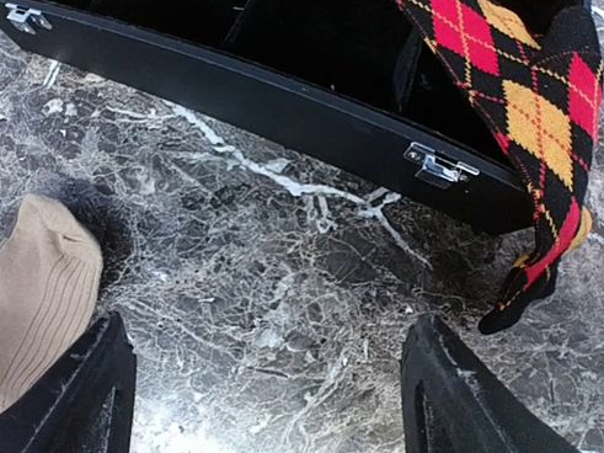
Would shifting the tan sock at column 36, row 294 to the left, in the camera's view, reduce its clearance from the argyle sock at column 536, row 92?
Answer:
No
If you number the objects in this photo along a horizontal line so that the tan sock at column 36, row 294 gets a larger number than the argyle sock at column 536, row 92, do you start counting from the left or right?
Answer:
Right
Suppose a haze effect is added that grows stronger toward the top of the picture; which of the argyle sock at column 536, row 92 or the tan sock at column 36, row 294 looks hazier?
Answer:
The argyle sock
